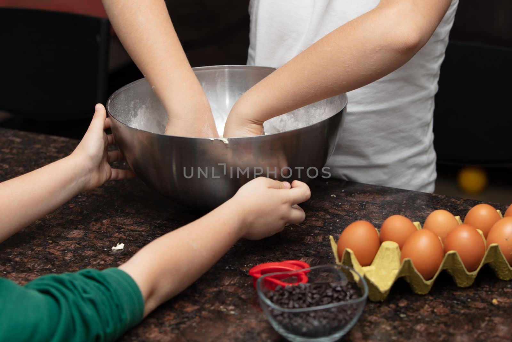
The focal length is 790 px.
Can you tell how far the brown egg at (424, 252) is from the camera in cm?
=> About 82.3 cm
Which has more distance from the camera: the surface at (452, 264) or the surface at (17, 246)?
=> The surface at (17, 246)
Is the stainless steel mixing bowl at (229, 156) farther from the camera than the surface at (15, 160), or is it the other way around?
=> The surface at (15, 160)
How far apart, point to point, are the stainless steel mixing bowl at (229, 156) and the brown egg at (424, 252) in cm?
=> About 24.6 cm
How far away from the viewer does the surface at (323, 15) sit in cm?
=> About 120.0 cm
